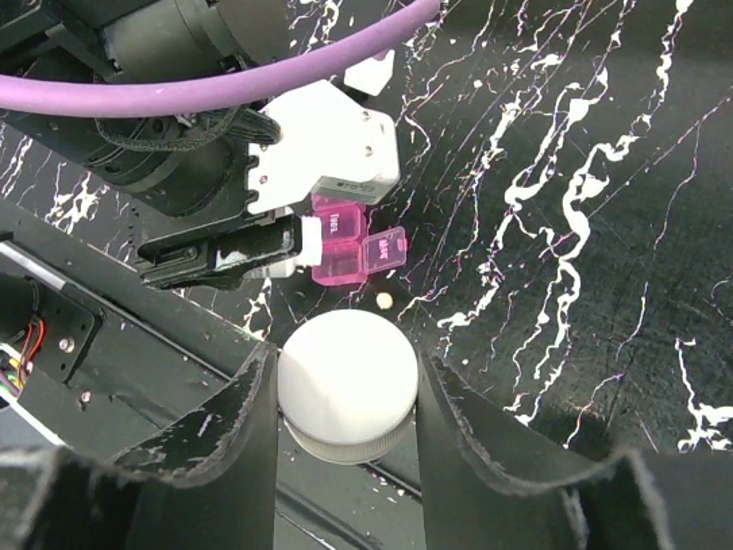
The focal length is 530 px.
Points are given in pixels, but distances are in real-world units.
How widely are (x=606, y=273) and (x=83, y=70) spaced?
1.028 ft

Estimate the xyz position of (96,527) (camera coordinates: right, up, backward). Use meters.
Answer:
(-0.021, -0.019, -0.040)

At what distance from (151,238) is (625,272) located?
0.953 feet

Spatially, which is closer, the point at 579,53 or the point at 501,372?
the point at 501,372

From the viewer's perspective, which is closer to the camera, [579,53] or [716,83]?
[716,83]

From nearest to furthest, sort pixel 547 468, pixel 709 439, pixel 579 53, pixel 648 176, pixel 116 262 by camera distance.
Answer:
pixel 547 468 < pixel 709 439 < pixel 648 176 < pixel 579 53 < pixel 116 262

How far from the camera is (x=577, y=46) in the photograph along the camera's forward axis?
397 millimetres

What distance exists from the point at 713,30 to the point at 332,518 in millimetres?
428

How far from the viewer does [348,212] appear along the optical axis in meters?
0.402

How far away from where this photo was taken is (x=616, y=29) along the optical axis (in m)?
0.390

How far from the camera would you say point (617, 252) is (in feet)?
1.145

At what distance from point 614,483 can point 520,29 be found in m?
0.444

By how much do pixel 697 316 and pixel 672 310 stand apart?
0.014m

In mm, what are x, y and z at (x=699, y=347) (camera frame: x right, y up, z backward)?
(201, -44, -318)

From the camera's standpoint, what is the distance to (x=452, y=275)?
0.384 metres

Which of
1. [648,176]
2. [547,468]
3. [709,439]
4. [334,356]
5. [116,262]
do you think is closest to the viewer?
[547,468]

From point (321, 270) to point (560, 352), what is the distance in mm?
178

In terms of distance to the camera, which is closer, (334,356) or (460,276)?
(334,356)

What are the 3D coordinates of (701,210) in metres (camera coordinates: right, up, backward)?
(0.214, 0.041, -0.338)

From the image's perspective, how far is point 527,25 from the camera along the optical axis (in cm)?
41.7

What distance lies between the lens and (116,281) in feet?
1.644

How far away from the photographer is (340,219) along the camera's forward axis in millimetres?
403

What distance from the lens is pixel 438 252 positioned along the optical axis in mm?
393
